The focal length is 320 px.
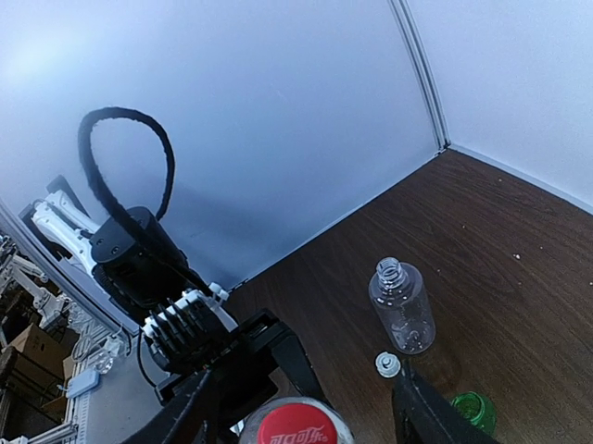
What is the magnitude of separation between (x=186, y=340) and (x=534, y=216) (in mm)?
592

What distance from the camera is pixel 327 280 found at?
0.60 m

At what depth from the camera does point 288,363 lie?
177mm

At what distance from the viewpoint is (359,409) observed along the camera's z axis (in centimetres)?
38.1

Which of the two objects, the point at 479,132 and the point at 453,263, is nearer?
the point at 453,263

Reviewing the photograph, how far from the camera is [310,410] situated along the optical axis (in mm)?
100

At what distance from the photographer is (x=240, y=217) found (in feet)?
2.27

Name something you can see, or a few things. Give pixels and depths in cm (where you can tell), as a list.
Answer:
- white cap [387, 364]: 39.6 cm
- red cap [296, 428]: 9.4 cm
- clear unlabelled bottle [401, 305]

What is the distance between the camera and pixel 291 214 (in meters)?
0.73

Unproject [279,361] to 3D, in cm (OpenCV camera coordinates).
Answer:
(-1.3, 8.6, 17.9)

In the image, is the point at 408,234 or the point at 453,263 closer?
the point at 453,263

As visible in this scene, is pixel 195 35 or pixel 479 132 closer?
pixel 195 35

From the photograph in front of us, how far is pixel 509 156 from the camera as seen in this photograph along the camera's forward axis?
58.9 centimetres

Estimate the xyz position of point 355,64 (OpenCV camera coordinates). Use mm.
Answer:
(121, -349, 638)

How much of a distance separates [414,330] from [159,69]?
0.61m

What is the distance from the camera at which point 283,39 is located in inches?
22.14

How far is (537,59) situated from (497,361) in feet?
1.60

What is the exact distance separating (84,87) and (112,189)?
21.4cm
